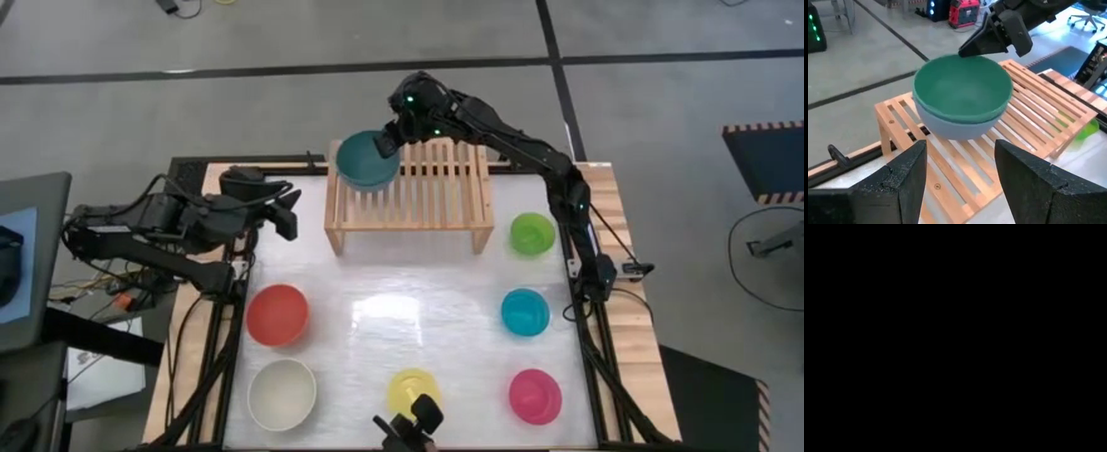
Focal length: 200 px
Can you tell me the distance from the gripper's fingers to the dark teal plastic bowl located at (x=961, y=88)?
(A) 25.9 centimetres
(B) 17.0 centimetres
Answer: (A)
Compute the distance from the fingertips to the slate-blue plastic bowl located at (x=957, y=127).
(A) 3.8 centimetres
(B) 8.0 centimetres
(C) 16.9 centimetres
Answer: (C)
